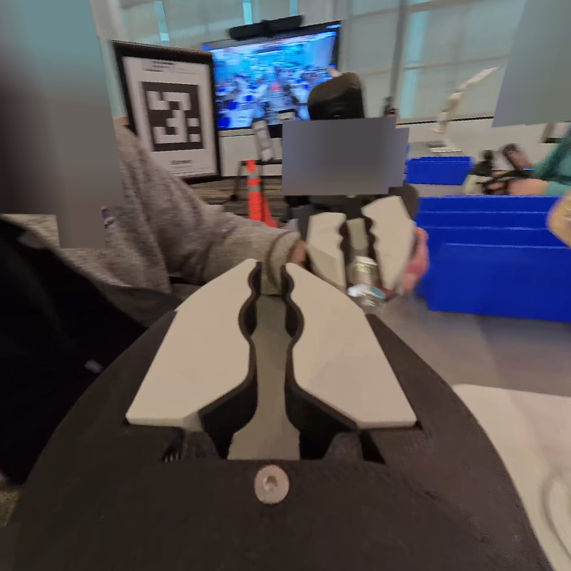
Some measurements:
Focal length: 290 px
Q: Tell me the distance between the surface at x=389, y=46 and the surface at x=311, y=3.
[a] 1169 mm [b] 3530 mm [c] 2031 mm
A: [a]
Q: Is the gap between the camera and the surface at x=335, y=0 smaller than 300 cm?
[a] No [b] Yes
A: [a]
